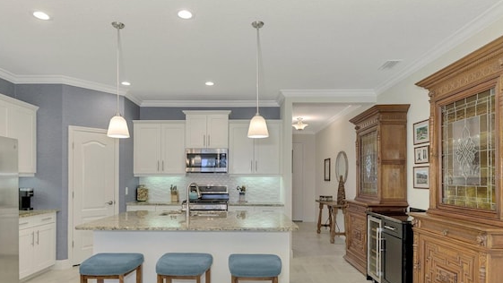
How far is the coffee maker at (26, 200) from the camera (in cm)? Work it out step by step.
Edge pixels: (26, 188), (26, 210)
Real size ≈ 31.9 cm
Size in pixels = 210 − 188 = 22 px
Focal length ≈ 300 px
Depth = focal length × real size / size in pixels = 300 × 31.9 / 22 = 435.0 cm
